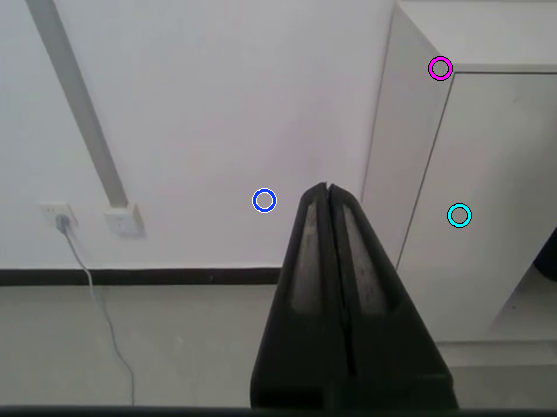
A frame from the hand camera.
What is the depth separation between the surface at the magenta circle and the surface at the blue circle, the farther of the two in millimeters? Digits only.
450
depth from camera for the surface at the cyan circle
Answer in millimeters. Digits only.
516
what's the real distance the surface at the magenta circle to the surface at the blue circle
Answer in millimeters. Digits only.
513
